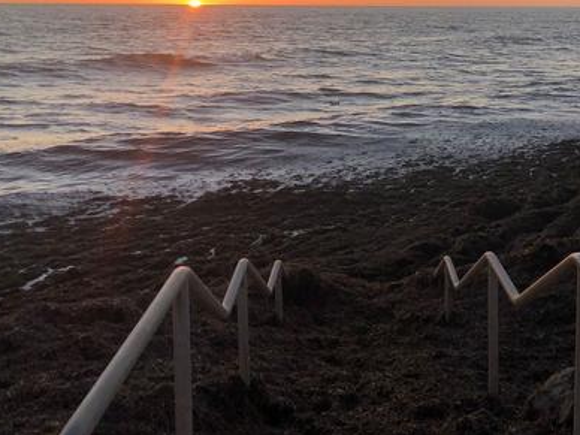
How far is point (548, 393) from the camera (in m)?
3.79
